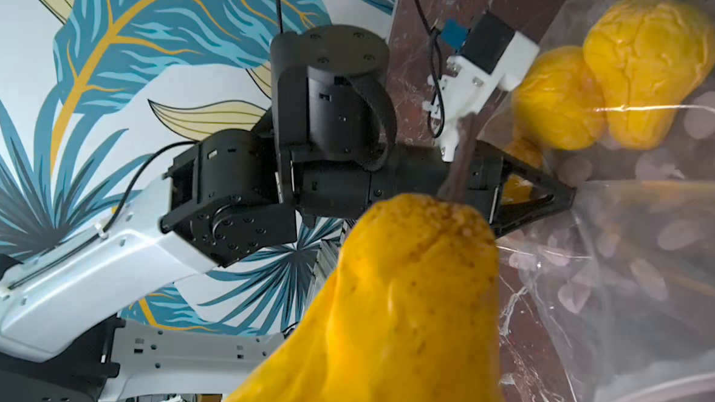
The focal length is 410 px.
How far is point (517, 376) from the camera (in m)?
0.37
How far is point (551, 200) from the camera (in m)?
0.31
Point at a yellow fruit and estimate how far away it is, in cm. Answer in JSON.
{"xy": [653, 42], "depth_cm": 24.4}
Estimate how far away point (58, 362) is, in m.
0.35
